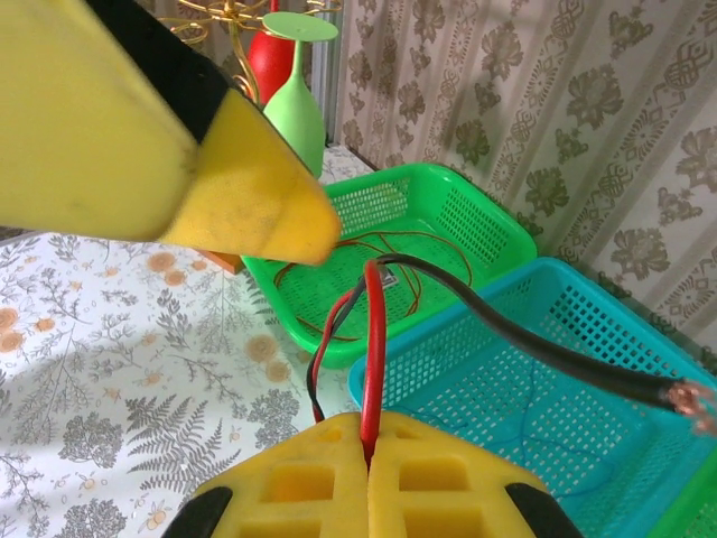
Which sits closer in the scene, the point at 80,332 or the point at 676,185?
the point at 676,185

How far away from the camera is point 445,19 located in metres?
0.625

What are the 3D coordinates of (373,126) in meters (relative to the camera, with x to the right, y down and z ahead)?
(0.023, -0.275, 0.844)

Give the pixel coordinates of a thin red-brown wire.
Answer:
[402, 233]

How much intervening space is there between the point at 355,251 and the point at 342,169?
233 millimetres

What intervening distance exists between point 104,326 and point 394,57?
1.978 feet

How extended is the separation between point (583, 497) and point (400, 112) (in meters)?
0.629

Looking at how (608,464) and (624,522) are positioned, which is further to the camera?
(608,464)

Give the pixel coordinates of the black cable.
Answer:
(504, 332)

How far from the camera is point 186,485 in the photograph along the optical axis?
44.1 centimetres

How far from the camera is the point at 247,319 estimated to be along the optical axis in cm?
58.8

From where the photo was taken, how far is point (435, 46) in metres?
0.657

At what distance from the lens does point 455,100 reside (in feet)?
2.189

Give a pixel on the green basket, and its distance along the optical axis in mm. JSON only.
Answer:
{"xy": [447, 218], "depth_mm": 733}

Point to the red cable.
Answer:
(372, 335)

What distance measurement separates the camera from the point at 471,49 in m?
0.611

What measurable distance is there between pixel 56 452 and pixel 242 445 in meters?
0.188

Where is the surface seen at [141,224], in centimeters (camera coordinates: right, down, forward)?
(-2.9, -0.6, 5.7)

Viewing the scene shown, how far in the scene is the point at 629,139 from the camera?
1.616ft

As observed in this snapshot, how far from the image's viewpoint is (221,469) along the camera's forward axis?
1.493ft

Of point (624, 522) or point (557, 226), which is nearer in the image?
point (624, 522)
